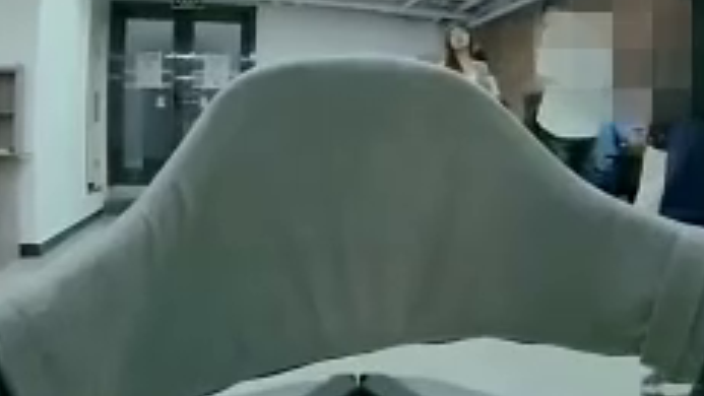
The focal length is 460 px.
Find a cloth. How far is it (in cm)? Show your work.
Position in the image: (342, 208)
Opposite edges: (338, 61), (368, 352)
Span in the image = √((368 - 338)² + (352 - 61)²) = 293 px
Physical span ≈ 26.0 cm
Depth = focal length · physical span / span in the image = 460 · 26.0 / 293 = 40.8 cm
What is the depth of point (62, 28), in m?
3.235
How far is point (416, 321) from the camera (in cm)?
37.5
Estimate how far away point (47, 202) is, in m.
2.952
